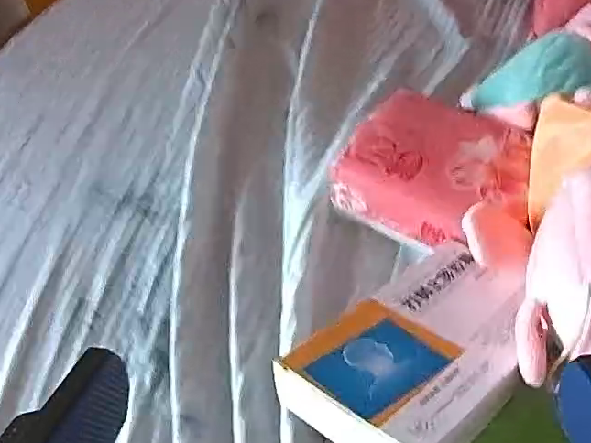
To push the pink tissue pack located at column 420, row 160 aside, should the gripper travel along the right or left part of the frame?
right
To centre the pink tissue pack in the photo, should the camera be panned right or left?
right
